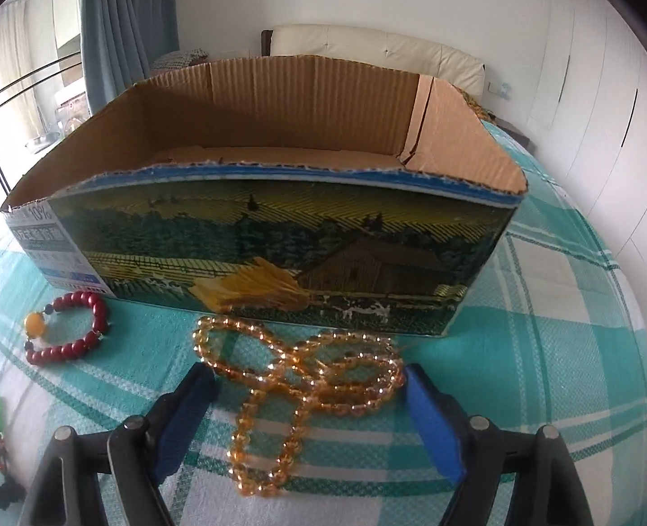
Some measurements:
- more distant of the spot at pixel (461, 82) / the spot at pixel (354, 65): The spot at pixel (461, 82)
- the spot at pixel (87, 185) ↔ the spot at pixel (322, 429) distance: 5 inches
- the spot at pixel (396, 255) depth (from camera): 4 inches
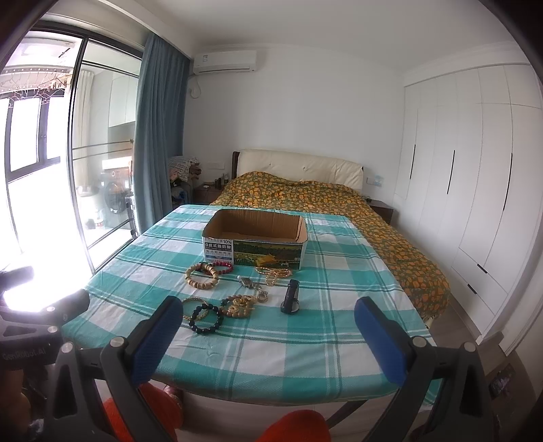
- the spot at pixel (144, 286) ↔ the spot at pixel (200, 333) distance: 8 inches
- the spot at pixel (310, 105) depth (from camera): 92 inches
